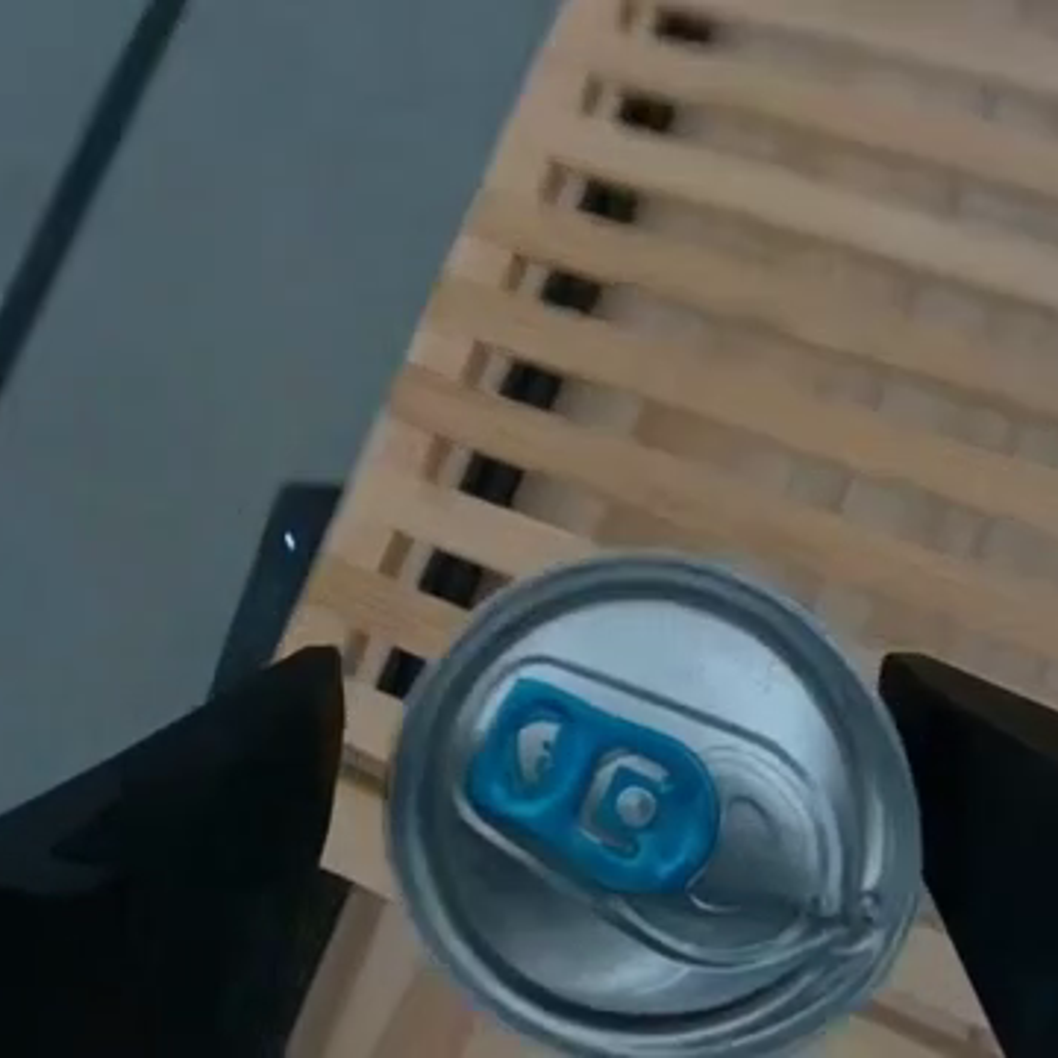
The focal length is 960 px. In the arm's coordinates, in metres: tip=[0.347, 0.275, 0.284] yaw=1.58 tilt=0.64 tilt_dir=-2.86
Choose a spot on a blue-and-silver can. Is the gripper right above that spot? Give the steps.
Blue-and-silver can: pixel (656, 850)
Spot straight below the gripper: (638, 704)
Gap right in the image ≈ 0.004 m
Gap up in the image ≈ -0.015 m
Image right, in the arm's axes = (cos(yaw), sin(yaw)) = (cos(1.58), sin(1.58)) = (-0.009, 1.000)
Image up, in the arm's axes = (-sin(yaw), cos(yaw)) = (-1.000, -0.009)
Move = gap right * image right + gap up * image up = 0.004 * (-0.009, 1.000) + (-0.015) * (-1.000, -0.009) = (0.015, 0.004) m
Target = tip + move = (0.347, 0.275) + (0.015, 0.004) = (0.362, 0.279) m
Distance to move = sqrt(0.015^2 + 0.004^2) = 0.016 m
Lined up (within 0.02 m)? 0.016 < 0.02, so yes
